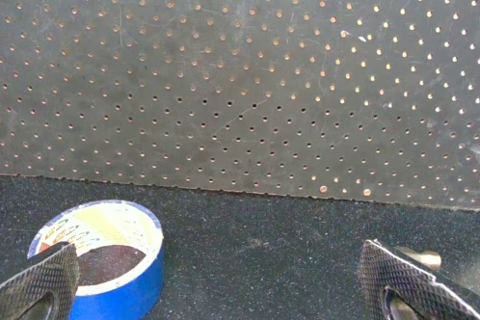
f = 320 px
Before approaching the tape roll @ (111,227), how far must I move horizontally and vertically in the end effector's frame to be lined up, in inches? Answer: Go 3.9 inches left and 4.7 inches down.
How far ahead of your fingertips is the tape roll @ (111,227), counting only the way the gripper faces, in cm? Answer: Close to 13.8 centimeters.
